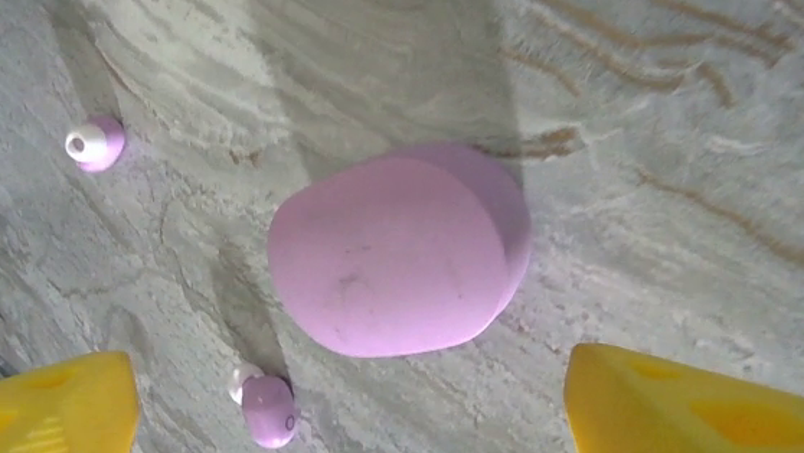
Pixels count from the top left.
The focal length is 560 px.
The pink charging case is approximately 4 cm in width.
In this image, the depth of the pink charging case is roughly 11 cm.
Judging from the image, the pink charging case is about 6 cm long.
